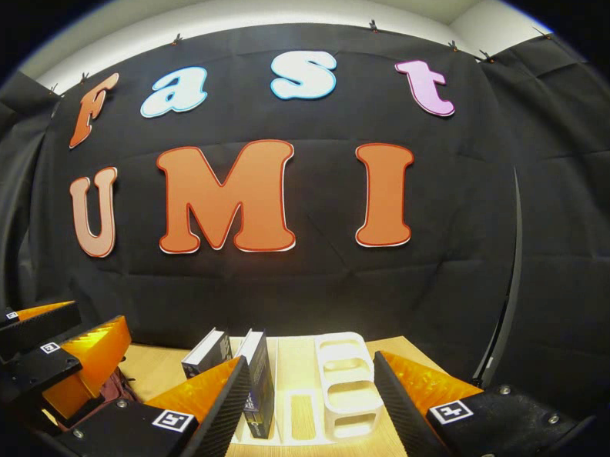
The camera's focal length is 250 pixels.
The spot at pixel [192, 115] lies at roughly 52.8 cm from the camera.
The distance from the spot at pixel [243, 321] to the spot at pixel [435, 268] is 56.9 cm.
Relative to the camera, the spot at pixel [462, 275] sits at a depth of 63.5 cm.
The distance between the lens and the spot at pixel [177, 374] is 49.7 cm.
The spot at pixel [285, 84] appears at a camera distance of 54.8 cm.
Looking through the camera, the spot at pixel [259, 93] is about 54.1 cm away.
